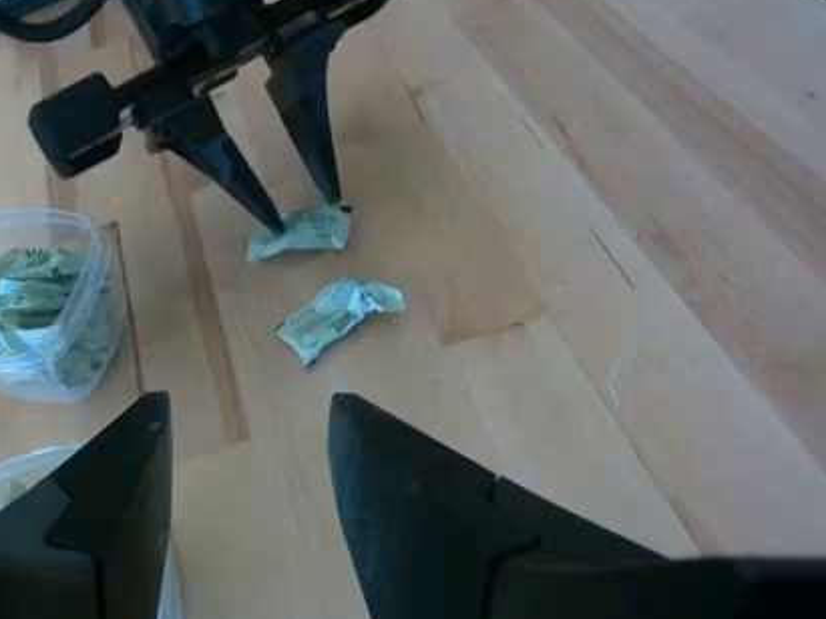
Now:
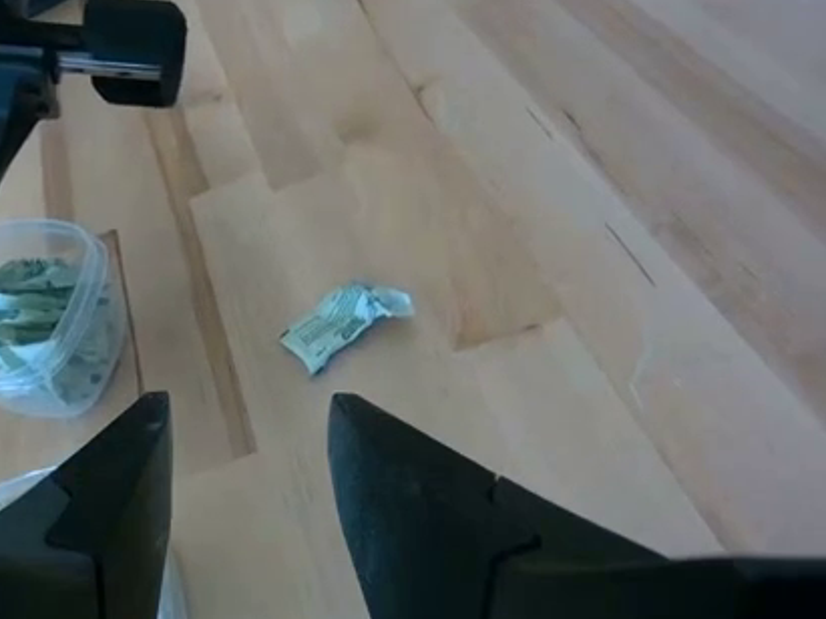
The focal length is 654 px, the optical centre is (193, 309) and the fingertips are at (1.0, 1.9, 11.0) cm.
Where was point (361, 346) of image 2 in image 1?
[353, 339]
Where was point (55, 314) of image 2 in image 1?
[58, 301]
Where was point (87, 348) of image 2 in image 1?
[88, 336]
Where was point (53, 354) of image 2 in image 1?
[56, 340]
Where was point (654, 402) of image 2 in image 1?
[630, 401]
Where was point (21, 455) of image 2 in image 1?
[20, 437]
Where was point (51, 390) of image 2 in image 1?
[52, 375]
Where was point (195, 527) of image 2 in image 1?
[190, 517]
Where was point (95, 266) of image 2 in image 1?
[98, 256]
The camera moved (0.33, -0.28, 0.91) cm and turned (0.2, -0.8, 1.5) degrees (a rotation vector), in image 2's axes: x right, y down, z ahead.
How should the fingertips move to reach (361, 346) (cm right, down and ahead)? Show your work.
Match in image 1: (353, 339)
Lens distortion: small
With the camera's turn undone = (353, 339) rotated by (-0.2, 0.8, -1.5) degrees = (364, 337)
Disparity in y = 337 − 346 = -9 px, too small to triangulate
Estimated depth ≈ 26.5 cm
Right of the camera = (x − centre x) × depth ÷ focal length = (361 − 193) × 26.5 ÷ 654 = 6.8 cm
Down from the camera = (y − centre y) × depth ÷ focal length = (346 − 309) × 26.5 ÷ 654 = 1.5 cm
Offset = (right, down, depth) − fingertips = (6.8, 1.5, 26.5) − (1.0, 1.9, 11.0) = (5.8, -0.4, 15.5) cm
Would the fingertips close on that exact spot? no
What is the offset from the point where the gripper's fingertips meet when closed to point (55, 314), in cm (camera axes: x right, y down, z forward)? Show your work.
Match in image 1: (58, 301)
Lens distortion: small
With the camera's turn undone = (58, 301) rotated by (-0.2, 0.8, -1.5) degrees = (67, 307)
Disparity in x = 67 − 55 = 12 px
Pixels from centre = 67 − 193 = -126 px
Depth = (focal length × move right − pixels from centre × move ahead) ÷ disparity = (654 × 0.33 − (-126) × 0.91) ÷ 12 = (215.82 − (-114.66)) ÷ 12 = 330.48 ÷ 12 = 27.5 cm
Right of the camera = (x − centre x) × depth ÷ focal length = (55 − 193) × 27.5 ÷ 654 = -5.8 cm
Down from the camera = (y − centre y) × depth ÷ focal length = (314 − 309) × 27.5 ÷ 654 = 0.2 cm
Offset = (right, down, depth) − fingertips = (-5.8, 0.2, 27.5) − (1.0, 1.9, 11.0) = (-6.8, -1.7, 16.5) cm
Would the fingertips close on that exact spot? no
